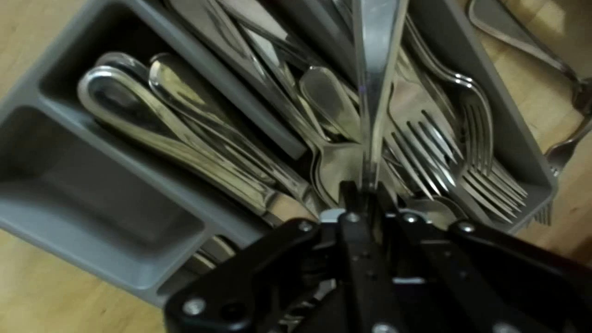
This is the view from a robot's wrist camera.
Operator: What's the distance from my viewpoint to the spot at [101, 171]?
[A] 22 cm
[B] 15 cm
[C] 7 cm
[D] 10 cm
Robot: A
Operator: If I'm looking through this camera, how far away is the spoon at [340, 166]?
[A] 40 cm
[B] 23 cm
Robot: B
Operator: I'd like the distance from the camera to the spot at [8, 284].
[A] 24 cm
[B] 46 cm
Robot: A
Operator: what's the real distance the spoon at [340, 166] to the spot at [8, 284]
[A] 35 cm
[B] 25 cm
Robot: B
Operator: What distance separates the spot at [101, 171] from the spot at [202, 122]?
[A] 8 cm
[B] 4 cm
[C] 2 cm
[D] 1 cm
Robot: A
Operator: How much further from the lens than the spot at [352, 142] is the spot at [524, 219]?
[A] 1 cm
[B] 10 cm
[C] 3 cm
[D] 5 cm
Robot: D
Operator: Can you tell me which is farther away, the spot at [233, 287] or the spot at [202, 122]?
[A] the spot at [202, 122]
[B] the spot at [233, 287]
Robot: A
Operator: Report the depth value at the spot at [167, 282].
[A] 23 cm
[B] 12 cm
[C] 7 cm
[D] 4 cm
Robot: A
